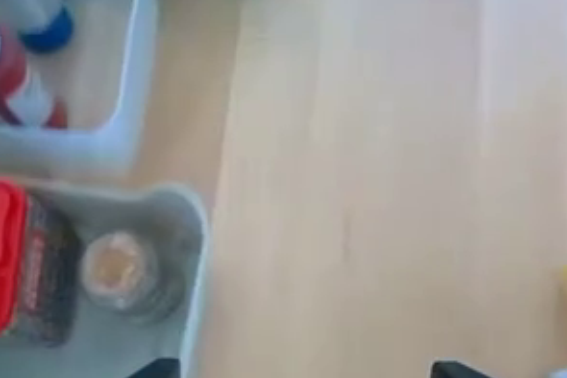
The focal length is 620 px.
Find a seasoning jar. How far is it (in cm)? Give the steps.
Pixel: (131, 283)
Edges: (116, 309), (149, 242)
Span in pixels = √((149 - 116)² + (309 - 242)²) = 75 px
Actual span ≈ 3.3 cm
Depth = focal length × actual span / span in pixels = 620 × 3.3 / 75 = 27.3 cm
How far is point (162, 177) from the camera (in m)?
0.35
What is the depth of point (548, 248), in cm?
32.9
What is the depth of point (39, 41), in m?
0.35
